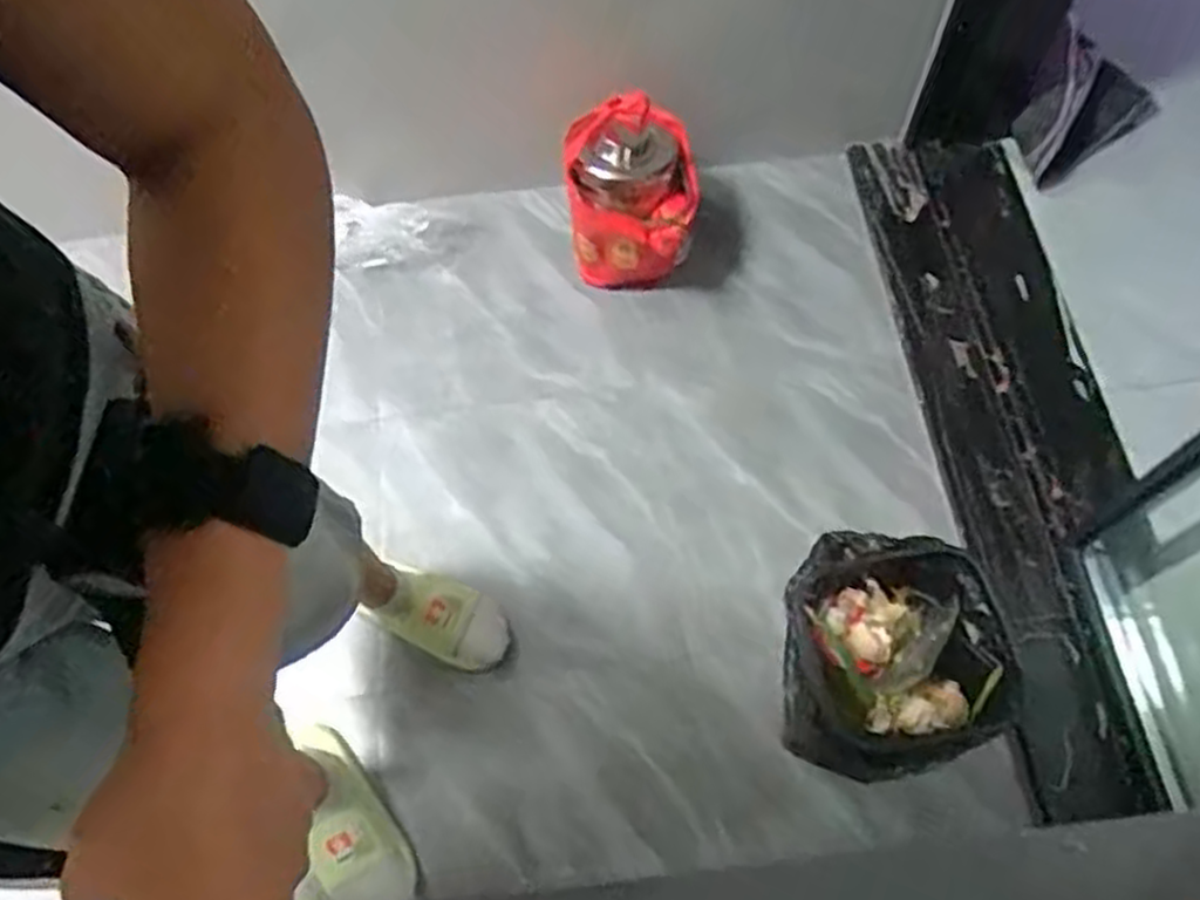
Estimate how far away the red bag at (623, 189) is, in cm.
117.1
